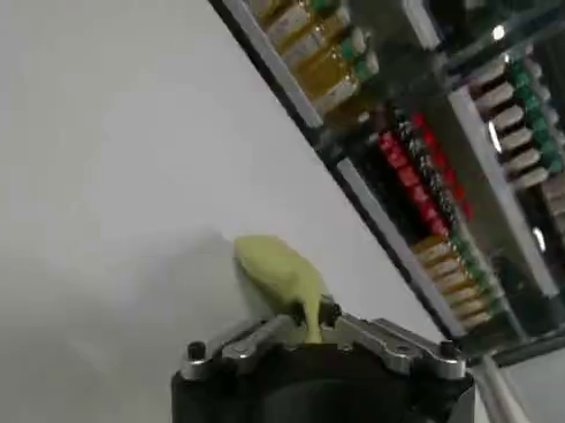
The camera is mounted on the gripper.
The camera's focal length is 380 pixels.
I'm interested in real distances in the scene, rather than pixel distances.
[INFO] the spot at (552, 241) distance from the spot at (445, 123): 54 centimeters
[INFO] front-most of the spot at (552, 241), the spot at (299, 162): the spot at (299, 162)
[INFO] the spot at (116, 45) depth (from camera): 27 centimeters
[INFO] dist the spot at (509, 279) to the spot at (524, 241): 36 centimeters
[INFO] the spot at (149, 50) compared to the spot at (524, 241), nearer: the spot at (149, 50)
